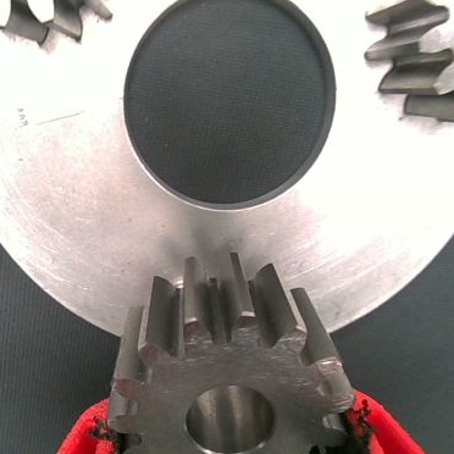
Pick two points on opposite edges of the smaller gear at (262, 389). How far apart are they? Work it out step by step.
True span: about 3.9 cm
Edges: (118, 357), (347, 409)
Apparent span = sqrt((347 - 118)^2 + (409 - 357)^2) = 235 px
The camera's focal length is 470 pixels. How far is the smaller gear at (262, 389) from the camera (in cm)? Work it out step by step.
Distance = focal length * true span / apparent span = 470 * 3.9 / 235 = 7.8 cm
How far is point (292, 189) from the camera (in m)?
0.118
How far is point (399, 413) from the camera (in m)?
0.153
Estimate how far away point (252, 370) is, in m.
0.075
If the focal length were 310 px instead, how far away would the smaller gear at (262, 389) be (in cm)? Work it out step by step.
Distance = focal length * true span / apparent span = 310 * 3.9 / 235 = 5.1 cm
